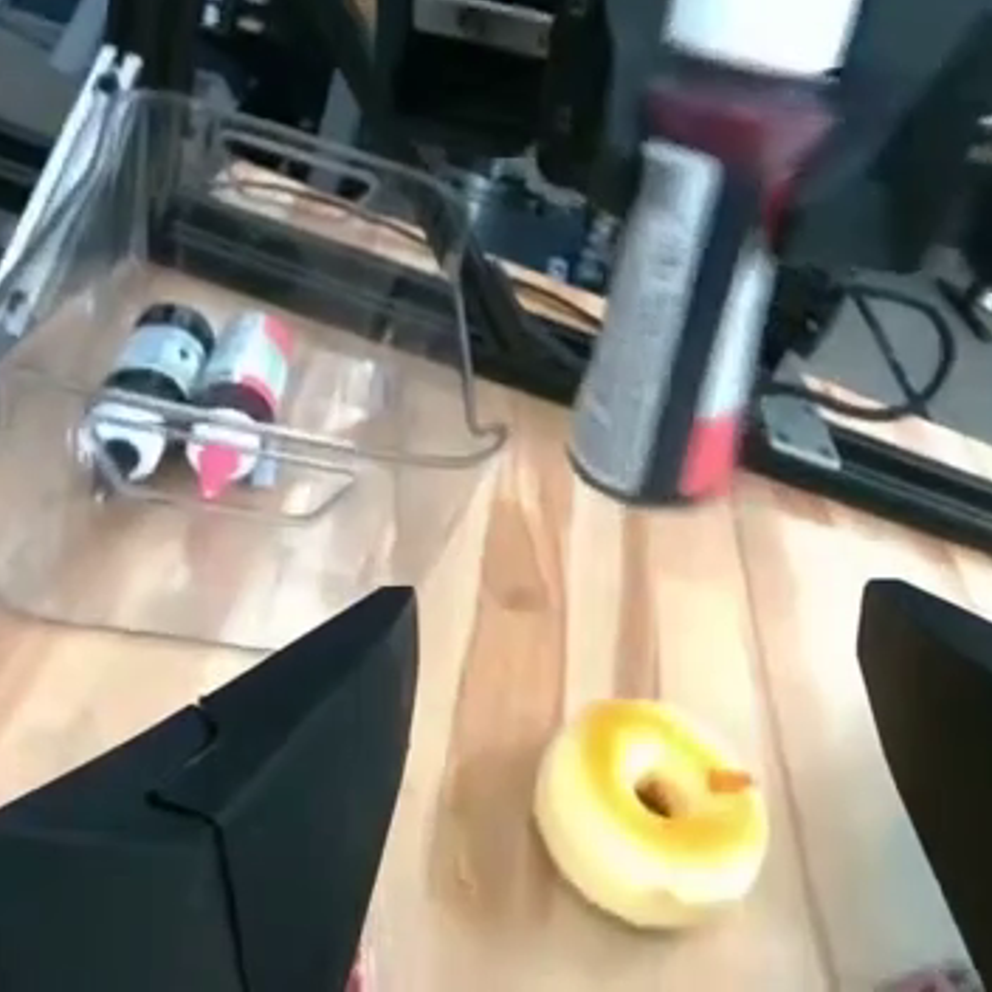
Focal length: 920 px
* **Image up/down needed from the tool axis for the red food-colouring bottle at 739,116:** up
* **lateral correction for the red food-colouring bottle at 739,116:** right
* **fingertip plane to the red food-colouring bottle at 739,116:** 0.061 m
